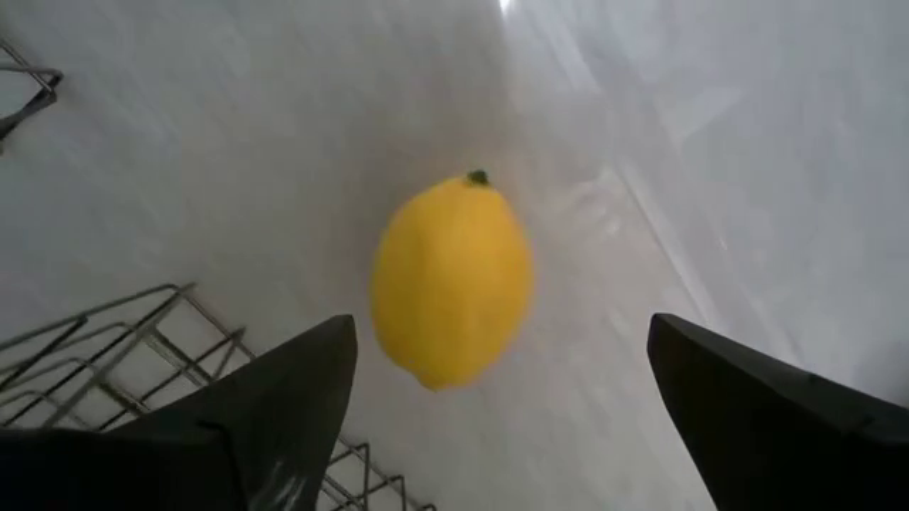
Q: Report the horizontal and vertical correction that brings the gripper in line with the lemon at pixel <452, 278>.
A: 1.3 cm to the left; 1.1 cm up.
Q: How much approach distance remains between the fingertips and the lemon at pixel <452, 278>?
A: Around 0.9 cm.
